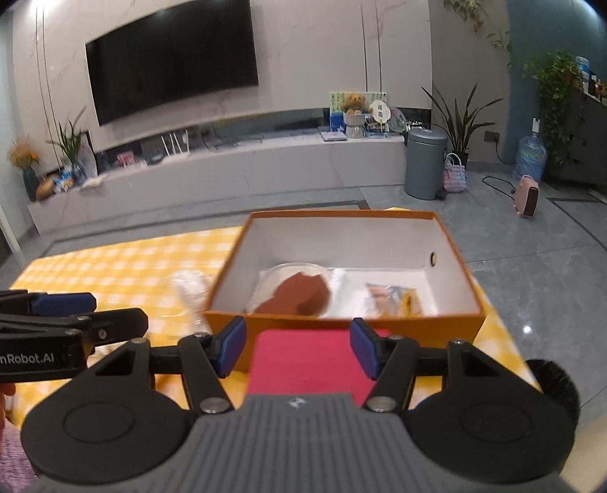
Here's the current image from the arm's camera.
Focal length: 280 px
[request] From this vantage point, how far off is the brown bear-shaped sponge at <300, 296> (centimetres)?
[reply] It's roughly 33.8 centimetres from the lens.
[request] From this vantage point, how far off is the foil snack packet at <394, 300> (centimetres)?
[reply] It's roughly 33.1 centimetres from the lens.
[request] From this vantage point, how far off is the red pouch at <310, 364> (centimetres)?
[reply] It's roughly 21.4 centimetres from the lens.
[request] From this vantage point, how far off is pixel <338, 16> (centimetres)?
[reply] It's roughly 126.1 centimetres from the lens.
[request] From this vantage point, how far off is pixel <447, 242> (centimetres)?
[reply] It's roughly 34.2 centimetres from the lens.
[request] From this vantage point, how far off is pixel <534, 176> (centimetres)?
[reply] It's roughly 162.6 centimetres from the lens.
